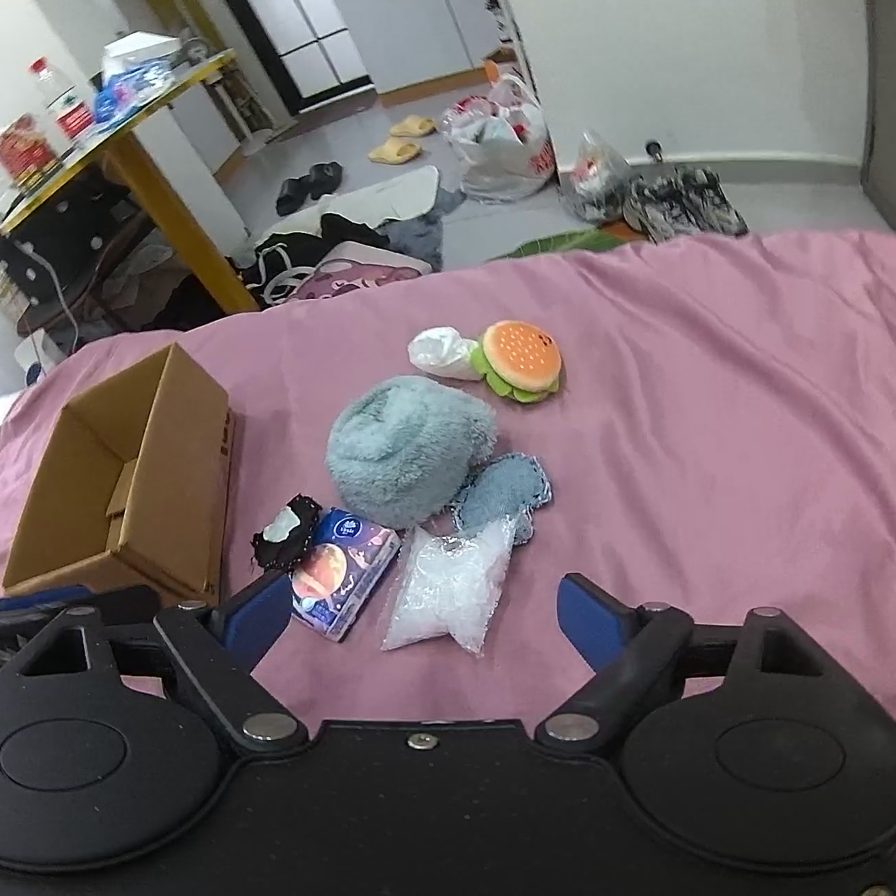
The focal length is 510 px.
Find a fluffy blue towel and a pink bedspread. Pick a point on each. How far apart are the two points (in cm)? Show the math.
Fluffy blue towel: at (405, 446), depth: about 26.7 cm
Pink bedspread: at (746, 437), depth: about 25.5 cm
Difference across the image: about 19.6 cm
Depth difference = 26.7 - 25.5 = 1.2 cm
Total distance = sqrt(difference across the image^2 + depth difference^2) = sqrt(19.6^2 + 1.2^2) = 19.6 cm
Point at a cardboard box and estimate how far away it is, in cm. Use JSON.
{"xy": [106, 455], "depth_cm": 44.3}
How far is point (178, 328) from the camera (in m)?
1.246
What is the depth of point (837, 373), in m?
0.236
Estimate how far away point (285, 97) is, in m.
2.467
